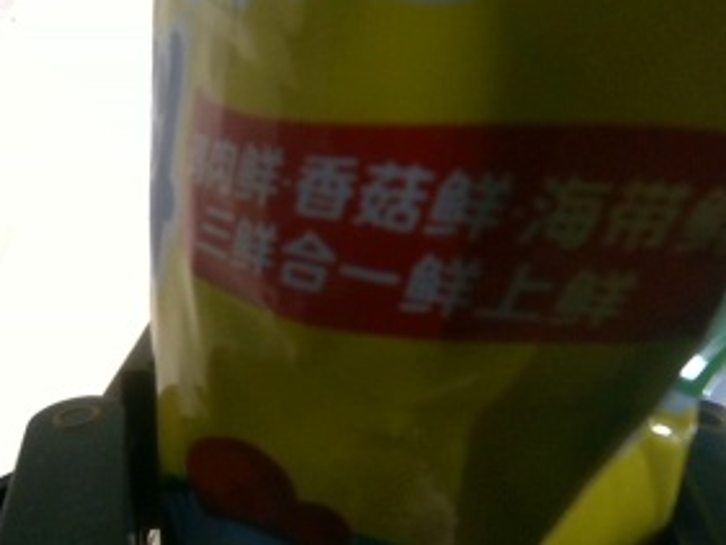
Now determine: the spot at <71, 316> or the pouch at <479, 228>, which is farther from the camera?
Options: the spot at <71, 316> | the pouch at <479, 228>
the spot at <71, 316>
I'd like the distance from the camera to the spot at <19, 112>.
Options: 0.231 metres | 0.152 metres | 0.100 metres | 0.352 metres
0.231 metres
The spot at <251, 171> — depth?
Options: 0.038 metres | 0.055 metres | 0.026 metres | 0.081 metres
0.055 metres
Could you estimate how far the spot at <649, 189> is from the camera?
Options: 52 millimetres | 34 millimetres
52 millimetres
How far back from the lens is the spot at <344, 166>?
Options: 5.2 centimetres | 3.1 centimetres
5.2 centimetres
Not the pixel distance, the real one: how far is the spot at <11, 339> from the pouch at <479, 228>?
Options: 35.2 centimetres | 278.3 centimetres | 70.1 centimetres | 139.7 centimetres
35.2 centimetres
